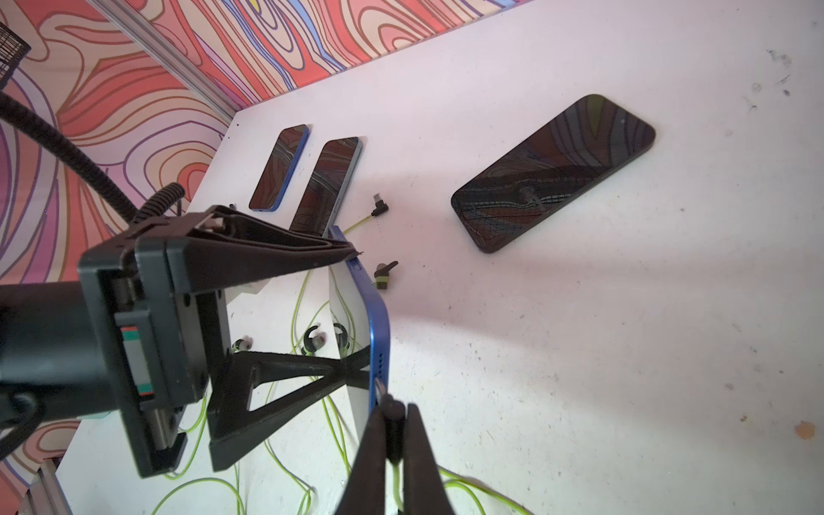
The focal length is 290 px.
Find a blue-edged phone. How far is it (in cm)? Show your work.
Position in the image: (290, 143)
Endpoints: (261, 210), (298, 125)
Span in the image = √((298 - 261)² + (210 - 125)²) = 93 px
Actual span ≈ 14.9 cm
Depth = focal length × actual span / span in the image = 290 × 14.9 / 93 = 46.5 cm
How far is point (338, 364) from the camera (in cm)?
19.1
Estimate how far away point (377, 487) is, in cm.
6.3
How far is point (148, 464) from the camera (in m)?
0.131
